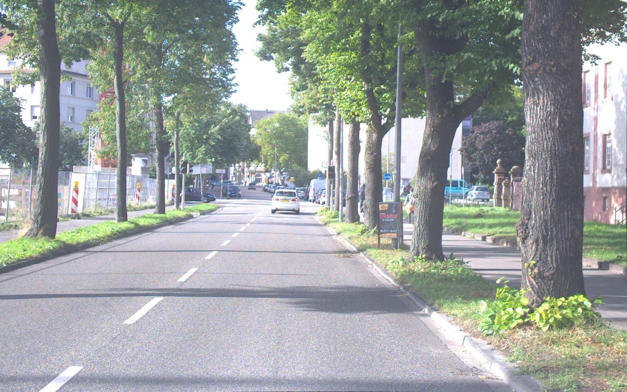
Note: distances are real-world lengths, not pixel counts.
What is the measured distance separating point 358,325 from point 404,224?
14.8m

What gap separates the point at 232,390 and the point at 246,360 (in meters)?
1.48

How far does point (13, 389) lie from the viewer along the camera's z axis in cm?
848

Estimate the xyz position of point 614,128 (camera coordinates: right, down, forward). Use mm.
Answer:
(14187, -2936, 52364)

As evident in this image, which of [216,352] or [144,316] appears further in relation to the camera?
[144,316]

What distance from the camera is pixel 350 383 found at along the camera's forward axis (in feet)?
29.6

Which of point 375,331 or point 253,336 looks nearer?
point 253,336

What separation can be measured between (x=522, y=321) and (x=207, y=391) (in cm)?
352

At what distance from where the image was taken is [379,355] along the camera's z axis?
421 inches

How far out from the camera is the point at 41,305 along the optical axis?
48.8 ft

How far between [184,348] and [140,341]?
2.26ft

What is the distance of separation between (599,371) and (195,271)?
12.9 meters

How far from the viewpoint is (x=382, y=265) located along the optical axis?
76.3 feet

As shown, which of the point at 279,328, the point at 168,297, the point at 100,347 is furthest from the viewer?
the point at 168,297

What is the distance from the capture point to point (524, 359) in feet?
30.8

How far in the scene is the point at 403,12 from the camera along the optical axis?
20.1m

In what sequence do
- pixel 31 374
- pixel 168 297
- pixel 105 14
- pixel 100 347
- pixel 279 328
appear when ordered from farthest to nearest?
pixel 105 14 → pixel 168 297 → pixel 279 328 → pixel 100 347 → pixel 31 374

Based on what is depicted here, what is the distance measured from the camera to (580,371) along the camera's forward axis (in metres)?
8.95

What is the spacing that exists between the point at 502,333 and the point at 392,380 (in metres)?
1.72

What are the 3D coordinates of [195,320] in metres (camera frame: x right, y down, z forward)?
(-1.36, 1.50, 13.17)

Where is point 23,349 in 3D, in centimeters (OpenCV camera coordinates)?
(-274, 149, 1065)

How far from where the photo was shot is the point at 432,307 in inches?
565

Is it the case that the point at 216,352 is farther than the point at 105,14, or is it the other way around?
the point at 105,14
